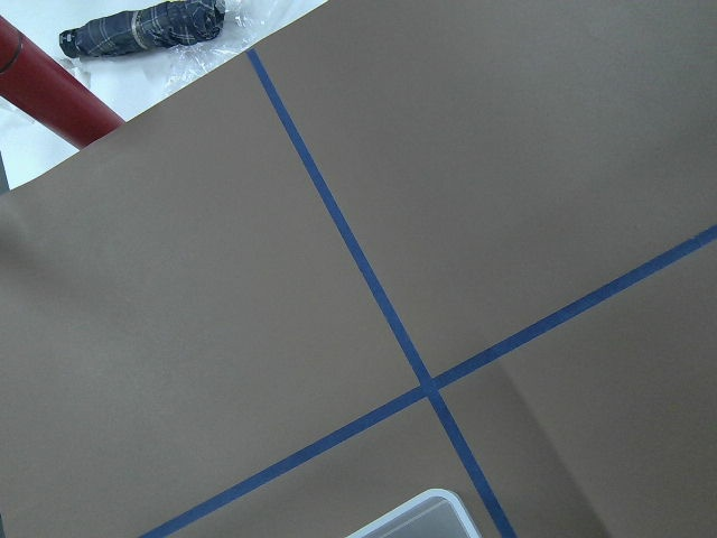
Guess how far pixel [627, 345] is from the lens. Use mm. A rough figure will do. -> Approximately 391 millimeters
Guess how far pixel [122, 129] is from the lens. Use mm. A rough figure will do. -> Approximately 562 millimeters
Guess how far pixel [71, 504] is from the lens. Use mm. A rough figure will do. -> Approximately 456 millimeters
Guess how far pixel [653, 380] is from the lens. Use mm. A rough figure will do. -> Approximately 381 millimeters
Guess how far pixel [495, 502] is from the lens. Use mm. A rough figure will do. -> Approximately 382 millimeters
